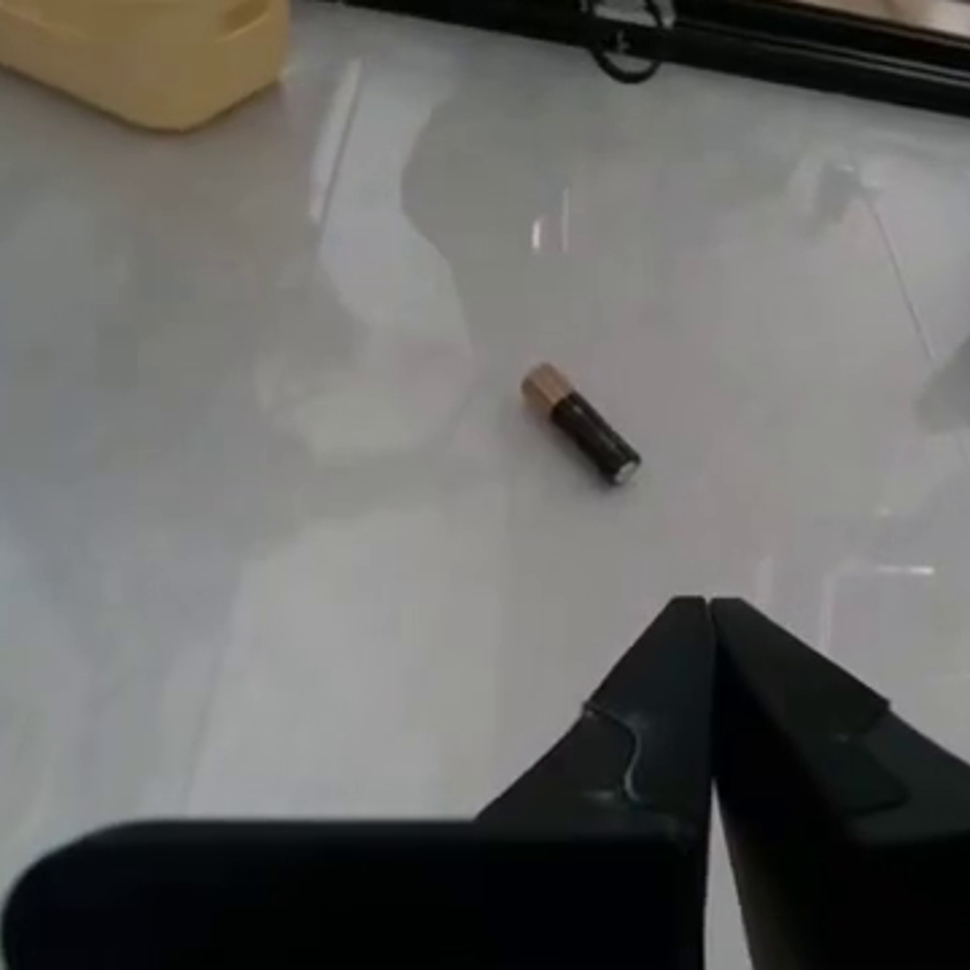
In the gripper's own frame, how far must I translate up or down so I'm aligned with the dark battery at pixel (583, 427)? down: 0.026m
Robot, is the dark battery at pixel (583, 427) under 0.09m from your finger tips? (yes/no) no
